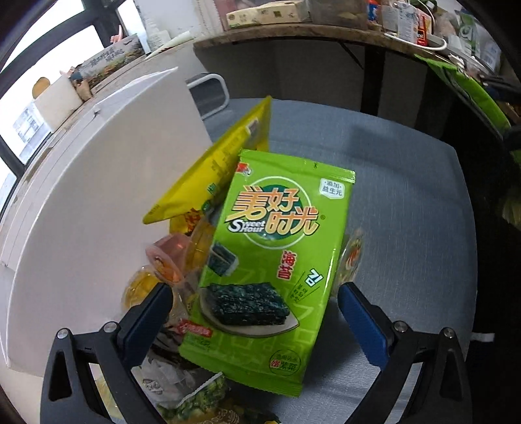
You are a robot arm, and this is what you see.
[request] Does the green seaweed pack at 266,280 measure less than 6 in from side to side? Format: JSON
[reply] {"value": true}
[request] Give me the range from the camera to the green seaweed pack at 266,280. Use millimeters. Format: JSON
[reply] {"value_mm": 109}
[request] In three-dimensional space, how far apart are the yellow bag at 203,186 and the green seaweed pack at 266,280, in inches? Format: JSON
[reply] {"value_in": 2.8}
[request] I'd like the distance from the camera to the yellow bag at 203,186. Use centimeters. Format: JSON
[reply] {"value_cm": 12.5}
